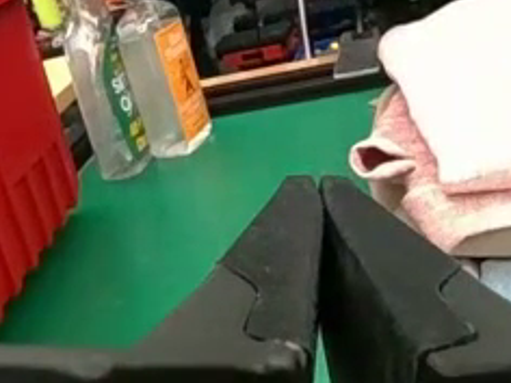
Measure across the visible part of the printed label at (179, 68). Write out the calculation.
Physical size ≈ 11.3 cm
Endpoints: (166, 27), (198, 130)
Apparent size = √((198 - 166)² + (130 - 27)²) = 108 px
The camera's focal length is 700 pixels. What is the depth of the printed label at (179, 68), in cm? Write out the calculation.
Depth = focal length × physical size / apparent size = 700 × 11.3 / 108 = 73.2 cm
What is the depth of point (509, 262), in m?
0.33
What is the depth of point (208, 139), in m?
0.74
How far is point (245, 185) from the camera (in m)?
0.61
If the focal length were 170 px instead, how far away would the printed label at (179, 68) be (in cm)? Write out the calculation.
Depth = focal length × physical size / apparent size = 170 × 11.3 / 108 = 17.8 cm
